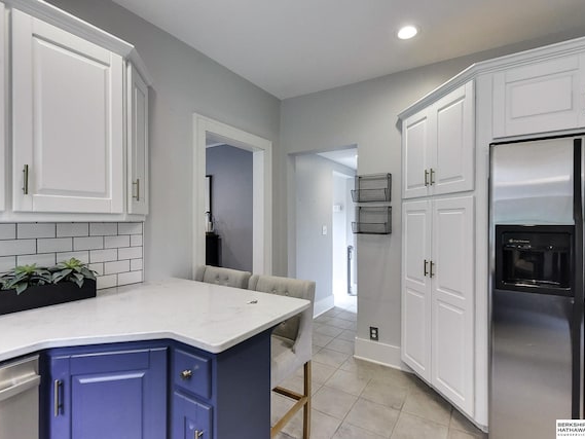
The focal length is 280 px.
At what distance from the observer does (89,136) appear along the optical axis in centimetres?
142

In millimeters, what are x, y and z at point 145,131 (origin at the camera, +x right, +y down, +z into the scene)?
(-945, -571, 1857)

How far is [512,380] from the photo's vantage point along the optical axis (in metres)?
1.55

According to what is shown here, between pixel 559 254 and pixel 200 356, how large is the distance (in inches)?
71.1

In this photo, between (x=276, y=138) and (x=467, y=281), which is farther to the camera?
(x=276, y=138)

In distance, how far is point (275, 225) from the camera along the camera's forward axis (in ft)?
10.2

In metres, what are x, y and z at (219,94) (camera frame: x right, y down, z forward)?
(-0.63, -1.10, 2.49)

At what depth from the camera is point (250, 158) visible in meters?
3.81

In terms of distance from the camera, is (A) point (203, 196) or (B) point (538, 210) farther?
(A) point (203, 196)

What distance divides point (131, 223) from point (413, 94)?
250cm

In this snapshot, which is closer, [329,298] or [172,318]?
[172,318]

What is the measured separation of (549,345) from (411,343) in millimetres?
995

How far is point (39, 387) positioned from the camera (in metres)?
1.04

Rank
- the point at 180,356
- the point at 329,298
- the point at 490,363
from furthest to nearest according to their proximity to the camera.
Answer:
1. the point at 329,298
2. the point at 490,363
3. the point at 180,356

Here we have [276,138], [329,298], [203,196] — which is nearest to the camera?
[203,196]

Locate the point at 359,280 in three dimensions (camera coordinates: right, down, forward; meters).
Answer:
(0.67, 0.60, 2.78)

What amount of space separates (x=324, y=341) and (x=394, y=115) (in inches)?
97.4

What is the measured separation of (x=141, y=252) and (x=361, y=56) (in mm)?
2268

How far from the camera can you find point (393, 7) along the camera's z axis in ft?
5.81

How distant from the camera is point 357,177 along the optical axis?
2.75 metres

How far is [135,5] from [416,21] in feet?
6.00

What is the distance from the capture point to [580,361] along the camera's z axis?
1.38 metres

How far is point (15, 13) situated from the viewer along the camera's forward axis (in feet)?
3.96
